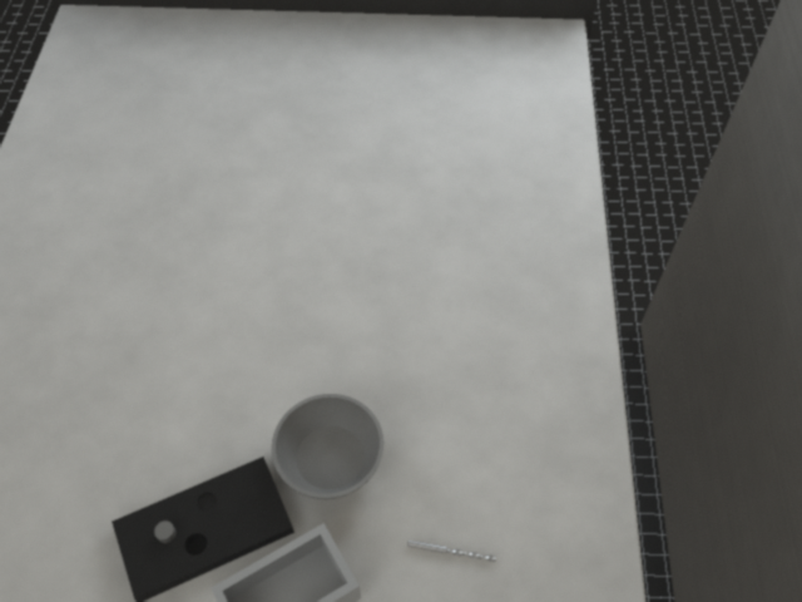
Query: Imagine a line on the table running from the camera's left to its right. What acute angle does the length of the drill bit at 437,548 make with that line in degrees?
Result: 11
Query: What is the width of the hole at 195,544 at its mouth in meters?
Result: 0.019
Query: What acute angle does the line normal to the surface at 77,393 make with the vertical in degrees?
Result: 0
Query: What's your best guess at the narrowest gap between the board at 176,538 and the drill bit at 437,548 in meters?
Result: 0.096
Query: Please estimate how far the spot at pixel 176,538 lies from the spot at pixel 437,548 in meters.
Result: 0.217
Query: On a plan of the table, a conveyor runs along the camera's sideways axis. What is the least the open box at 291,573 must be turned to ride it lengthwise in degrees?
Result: 31
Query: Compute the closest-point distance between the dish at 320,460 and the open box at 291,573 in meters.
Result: 0.023
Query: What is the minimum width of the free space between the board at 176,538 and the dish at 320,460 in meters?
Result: 0.010
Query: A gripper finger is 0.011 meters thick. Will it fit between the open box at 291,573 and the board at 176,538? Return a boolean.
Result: True
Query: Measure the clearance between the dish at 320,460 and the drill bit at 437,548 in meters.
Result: 0.059
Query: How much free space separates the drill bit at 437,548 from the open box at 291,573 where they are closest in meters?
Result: 0.054
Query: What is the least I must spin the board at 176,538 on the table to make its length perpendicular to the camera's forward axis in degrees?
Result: 25
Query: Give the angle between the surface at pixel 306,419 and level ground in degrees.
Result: 59
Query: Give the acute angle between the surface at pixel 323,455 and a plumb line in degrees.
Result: 90
